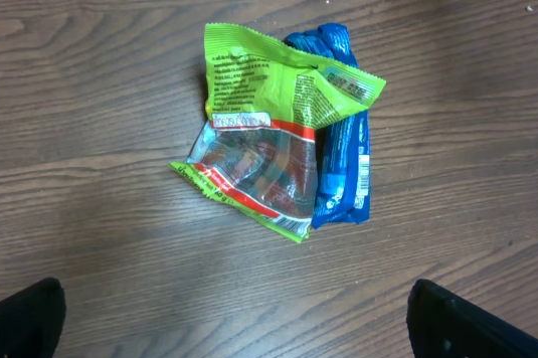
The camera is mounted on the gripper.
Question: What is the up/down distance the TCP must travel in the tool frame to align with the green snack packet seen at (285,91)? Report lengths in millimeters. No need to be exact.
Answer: 26 mm up

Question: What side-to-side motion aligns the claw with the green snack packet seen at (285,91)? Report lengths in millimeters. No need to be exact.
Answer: 40 mm right

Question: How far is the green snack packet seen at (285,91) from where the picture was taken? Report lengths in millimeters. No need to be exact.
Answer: 246 mm

